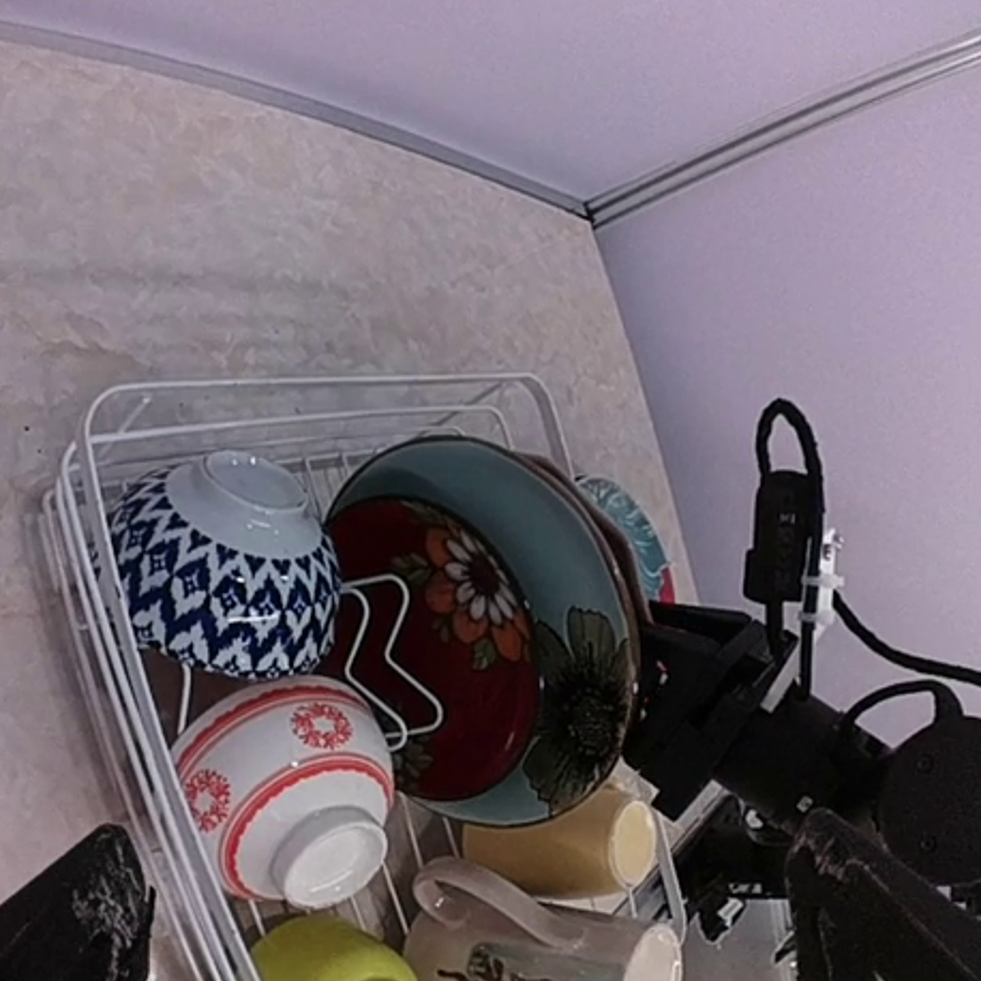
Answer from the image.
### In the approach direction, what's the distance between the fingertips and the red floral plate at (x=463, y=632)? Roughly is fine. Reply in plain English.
Around 8 inches forward.

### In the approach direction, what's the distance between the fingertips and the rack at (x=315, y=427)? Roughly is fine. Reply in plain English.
Around 15 inches forward.

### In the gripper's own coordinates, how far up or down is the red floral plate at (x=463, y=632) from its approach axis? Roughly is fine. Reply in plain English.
It's 5 inches down.

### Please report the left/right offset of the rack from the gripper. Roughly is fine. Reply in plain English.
About 3 inches to the left, I think.

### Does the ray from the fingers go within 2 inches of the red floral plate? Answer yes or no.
No

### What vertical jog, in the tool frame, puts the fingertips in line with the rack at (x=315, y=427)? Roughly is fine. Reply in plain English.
It's 3 inches down in the gripper's frame.

